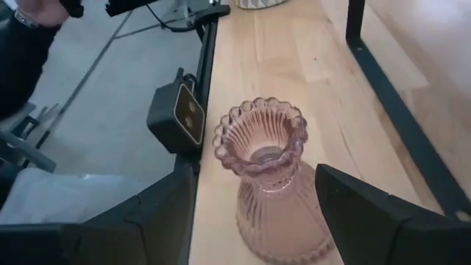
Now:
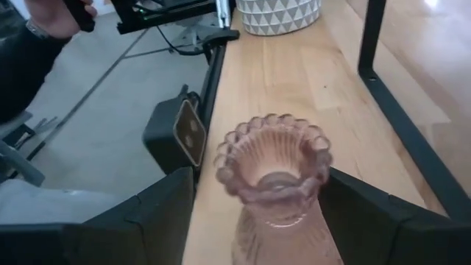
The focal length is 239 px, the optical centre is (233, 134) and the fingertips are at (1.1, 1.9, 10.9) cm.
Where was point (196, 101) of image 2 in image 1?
[192, 82]
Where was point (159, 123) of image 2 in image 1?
[160, 108]
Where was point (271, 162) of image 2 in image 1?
[262, 139]
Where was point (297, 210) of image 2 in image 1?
[281, 178]
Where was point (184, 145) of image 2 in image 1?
[185, 126]
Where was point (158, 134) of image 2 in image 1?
[160, 118]
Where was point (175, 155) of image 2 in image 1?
[177, 137]
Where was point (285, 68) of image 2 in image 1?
[276, 42]
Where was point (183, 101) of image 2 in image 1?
[180, 85]
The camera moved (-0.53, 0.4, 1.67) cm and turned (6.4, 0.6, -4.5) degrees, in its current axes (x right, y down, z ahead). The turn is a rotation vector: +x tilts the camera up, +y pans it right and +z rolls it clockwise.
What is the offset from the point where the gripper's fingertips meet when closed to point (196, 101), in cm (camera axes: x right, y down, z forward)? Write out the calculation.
Match in image 1: (192, 82)
Lens distortion: small
Corrected for the turn = (192, 82) rotated by (-6.4, -0.6, 4.5) degrees = (193, 106)
Disparity in y = 106 − 101 = 5 px, too small to triangulate
Estimated depth ≈ 26.5 cm
Right of the camera = (x − centre x) × depth / focal length = (196 − 233) × 26.5 / 239 = -4.1 cm
Down from the camera = (y − centre y) × depth / focal length = (101 − 134) × 26.5 / 239 = -3.7 cm
From the fingertips = (right, down, depth) − fingertips = (-4.1, -3.7, 26.5) − (1.1, 1.9, 10.9) = (-5.2, -5.6, 15.6) cm
Between the fingers? no
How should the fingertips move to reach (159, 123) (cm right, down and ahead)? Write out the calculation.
Match in image 1: (160, 108)
Lens distortion: small
Corrected for the turn = (160, 108) rotated by (-6.4, -0.6, 4.5) degrees = (159, 129)
Disparity in y = 129 − 123 = 6 px, too small to triangulate
Estimated depth ≈ 16.8 cm
Right of the camera = (x − centre x) × depth / focal length = (159 − 233) × 16.8 / 239 = -5.2 cm
Down from the camera = (y − centre y) × depth / focal length = (123 − 134) × 16.8 / 239 = -0.8 cm
From the fingertips = (right, down, depth) − fingertips = (-5.2, -0.8, 16.8) − (1.1, 1.9, 10.9) = (-6.3, -2.7, 5.9) cm
Between the fingers? no
